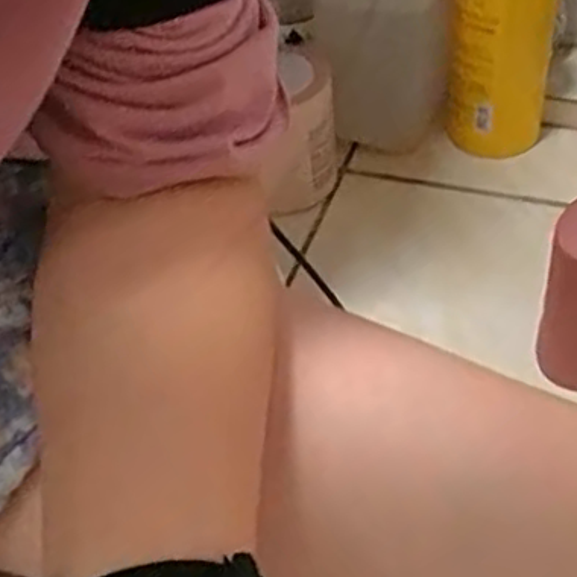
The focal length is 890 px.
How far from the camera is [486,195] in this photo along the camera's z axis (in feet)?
2.815

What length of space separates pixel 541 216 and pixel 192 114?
2.093ft

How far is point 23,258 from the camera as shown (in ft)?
1.078

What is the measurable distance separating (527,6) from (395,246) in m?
0.257

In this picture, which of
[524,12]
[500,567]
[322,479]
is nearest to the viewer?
[500,567]

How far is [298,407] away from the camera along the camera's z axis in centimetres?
28.8

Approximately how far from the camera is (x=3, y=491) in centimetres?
29.7

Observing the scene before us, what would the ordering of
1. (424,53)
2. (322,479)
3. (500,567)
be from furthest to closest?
1. (424,53)
2. (322,479)
3. (500,567)

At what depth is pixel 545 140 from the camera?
3.070 ft

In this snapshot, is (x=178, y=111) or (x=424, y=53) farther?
(x=424, y=53)

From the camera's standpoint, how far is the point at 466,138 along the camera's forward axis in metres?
0.865

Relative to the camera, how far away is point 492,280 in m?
0.801

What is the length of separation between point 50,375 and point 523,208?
0.659m

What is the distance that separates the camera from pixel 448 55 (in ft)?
2.715

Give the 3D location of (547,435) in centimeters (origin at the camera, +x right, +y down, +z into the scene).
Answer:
(7.8, 4.4, 26.8)

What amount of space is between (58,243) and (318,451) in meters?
0.105

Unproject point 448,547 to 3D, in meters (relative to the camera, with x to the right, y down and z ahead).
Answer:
(0.046, 0.075, 0.259)

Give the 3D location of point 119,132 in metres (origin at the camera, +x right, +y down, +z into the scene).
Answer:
(-0.049, -0.046, 0.259)

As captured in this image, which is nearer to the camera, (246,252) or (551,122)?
(246,252)

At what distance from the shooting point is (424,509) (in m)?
0.264

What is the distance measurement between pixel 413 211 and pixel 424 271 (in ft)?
0.202

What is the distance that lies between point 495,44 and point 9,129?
638mm
